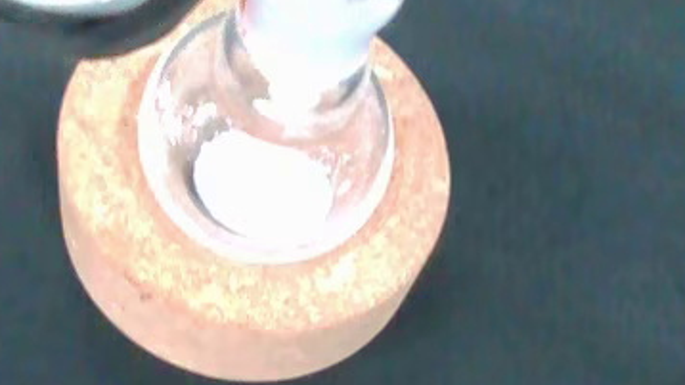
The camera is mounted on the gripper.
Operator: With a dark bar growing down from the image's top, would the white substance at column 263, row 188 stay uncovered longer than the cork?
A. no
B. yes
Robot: A
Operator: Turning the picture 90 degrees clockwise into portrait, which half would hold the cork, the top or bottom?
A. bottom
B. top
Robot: B
